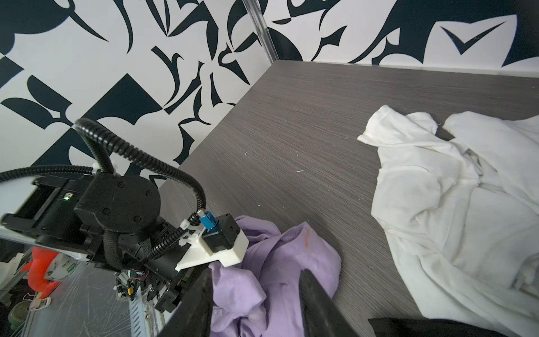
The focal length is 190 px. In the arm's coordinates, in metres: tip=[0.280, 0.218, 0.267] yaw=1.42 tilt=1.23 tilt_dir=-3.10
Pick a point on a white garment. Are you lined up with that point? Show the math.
White garment: pixel (452, 204)
Spot straight below the gripper: (341, 318)
Offset right in the image ≈ 0.174 m
Offset up in the image ≈ 0.103 m
Image right, in the arm's axes = (cos(yaw), sin(yaw)) = (cos(1.42), sin(1.42)) = (0.150, 0.989)
Image up, in the arm's axes = (-sin(yaw), cos(yaw)) = (-0.989, 0.150)
Move = offset right · image right + offset up · image up = 0.174 · (0.150, 0.989) + 0.103 · (-0.989, 0.150) = (-0.076, 0.188) m
New position = tip + move = (0.280, 0.218) + (-0.076, 0.188) = (0.204, 0.406) m
Distance to move = √((-0.076)² + 0.188²) = 0.203 m
Lined up (within 0.02 m)? 0.203 ≥ 0.02, so no
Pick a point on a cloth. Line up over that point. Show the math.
Cloth: pixel (277, 263)
Spot straight below the gripper: (341, 318)
Offset right in the image ≈ -0.071 m
Offset up in the image ≈ 0.066 m
Image right, in the arm's axes = (cos(yaw), sin(yaw)) = (cos(1.42), sin(1.42)) = (0.150, 0.989)
Image up, in the arm's axes = (-sin(yaw), cos(yaw)) = (-0.989, 0.150)
Move = offset right · image right + offset up · image up = -0.071 · (0.150, 0.989) + 0.066 · (-0.989, 0.150) = (-0.076, -0.060) m
New position = tip + move = (0.280, 0.218) + (-0.076, -0.060) = (0.204, 0.158) m
Distance to move = √((-0.076)² + (-0.060)²) = 0.097 m
Lined up already (within 0.02 m)? 0.097 ≥ 0.02, so no
